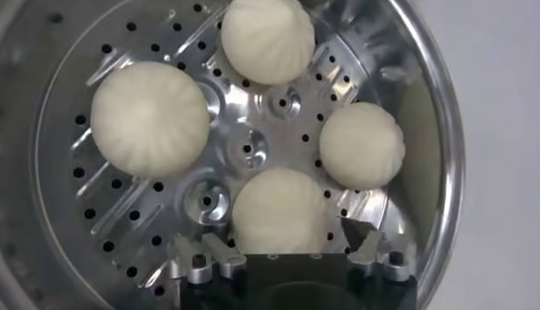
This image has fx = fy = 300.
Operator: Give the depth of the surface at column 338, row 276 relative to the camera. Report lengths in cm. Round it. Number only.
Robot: 15
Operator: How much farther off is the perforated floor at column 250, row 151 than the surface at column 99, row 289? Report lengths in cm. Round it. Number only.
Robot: 5
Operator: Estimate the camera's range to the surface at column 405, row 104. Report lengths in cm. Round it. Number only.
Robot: 25
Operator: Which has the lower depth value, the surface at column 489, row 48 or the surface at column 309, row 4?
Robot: surface at column 309, row 4
